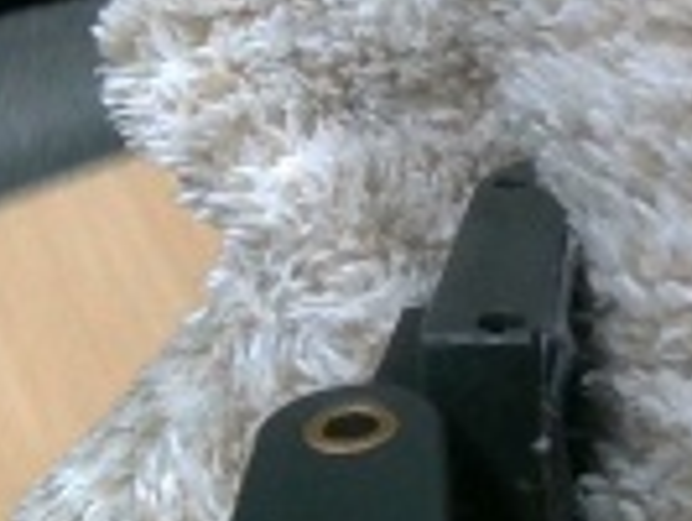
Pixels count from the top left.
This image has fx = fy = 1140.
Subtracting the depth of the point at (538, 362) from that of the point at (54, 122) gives 125.4cm.
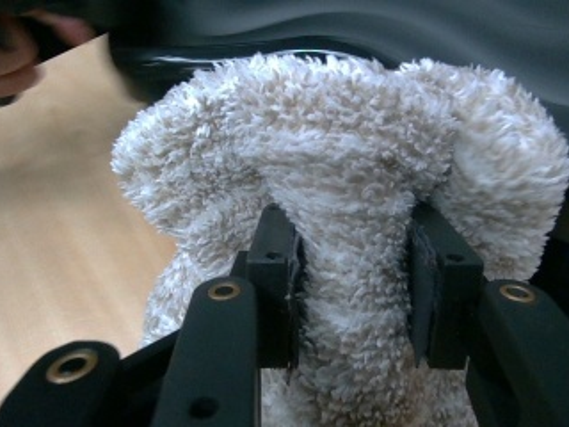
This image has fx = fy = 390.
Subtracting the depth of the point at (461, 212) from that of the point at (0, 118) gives 27.7cm.
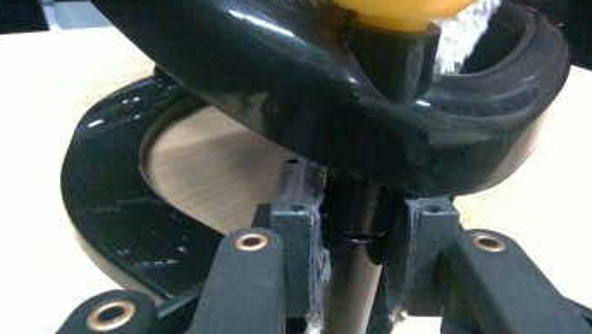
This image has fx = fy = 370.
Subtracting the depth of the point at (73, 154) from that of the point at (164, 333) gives -14.8cm.
